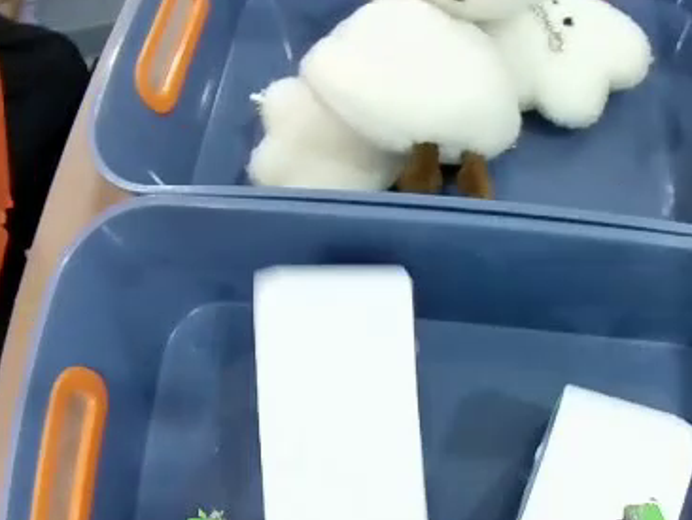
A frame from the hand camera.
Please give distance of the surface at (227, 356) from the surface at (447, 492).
about 11.3 centimeters
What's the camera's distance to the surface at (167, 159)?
about 31.3 centimeters
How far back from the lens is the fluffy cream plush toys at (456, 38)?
about 25.5 centimeters
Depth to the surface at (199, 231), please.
about 24.9 centimeters
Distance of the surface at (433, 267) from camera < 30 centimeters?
yes
